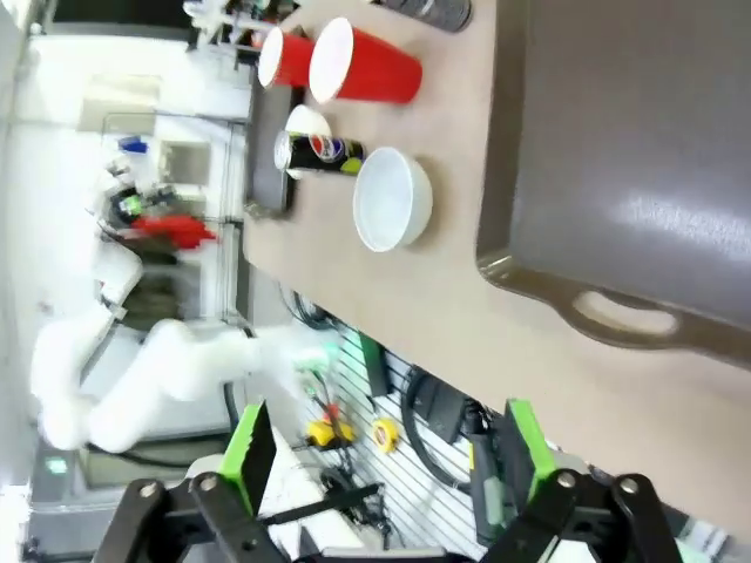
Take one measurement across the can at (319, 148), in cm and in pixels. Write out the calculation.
True size ~ 4.7 cm
Edge pixels: (318, 171), (320, 135)
Size in the image = sqrt((320 - 318)**2 + (171 - 135)**2) = 36 px
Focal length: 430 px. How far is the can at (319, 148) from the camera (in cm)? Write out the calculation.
Depth = focal length * true size / size in the image = 430 * 4.7 / 36 = 56.1 cm
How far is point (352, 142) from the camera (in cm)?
55.8
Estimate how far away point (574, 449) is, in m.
0.317
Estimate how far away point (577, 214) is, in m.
0.306
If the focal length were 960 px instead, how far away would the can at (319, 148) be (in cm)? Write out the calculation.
Depth = focal length * true size / size in the image = 960 * 4.7 / 36 = 125.3 cm
